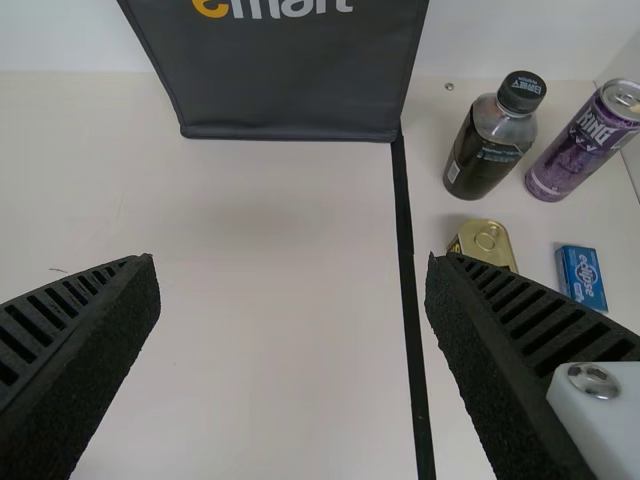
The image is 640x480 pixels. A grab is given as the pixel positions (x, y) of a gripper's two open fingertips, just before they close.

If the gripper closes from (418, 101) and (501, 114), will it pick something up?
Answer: No

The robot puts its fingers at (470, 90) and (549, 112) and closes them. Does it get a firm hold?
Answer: Yes

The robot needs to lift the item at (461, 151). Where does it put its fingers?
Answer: [[469, 106], [552, 121]]

